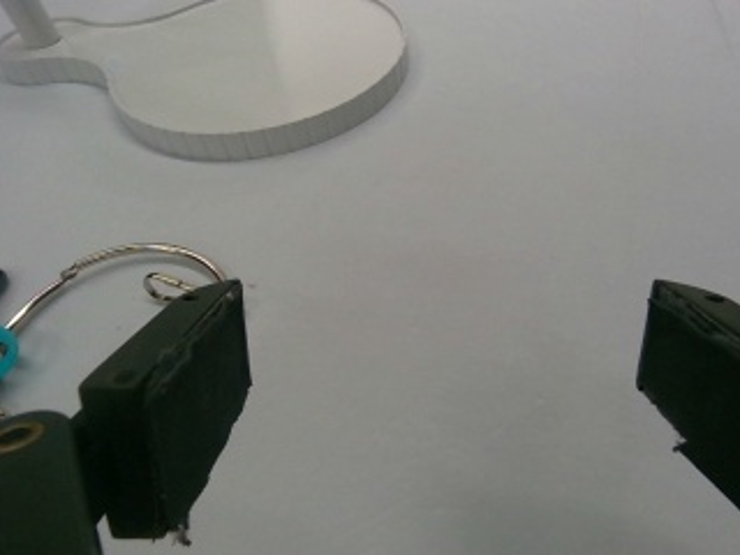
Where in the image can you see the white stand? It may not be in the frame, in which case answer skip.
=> (223, 70)
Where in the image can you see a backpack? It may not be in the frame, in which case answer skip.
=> skip
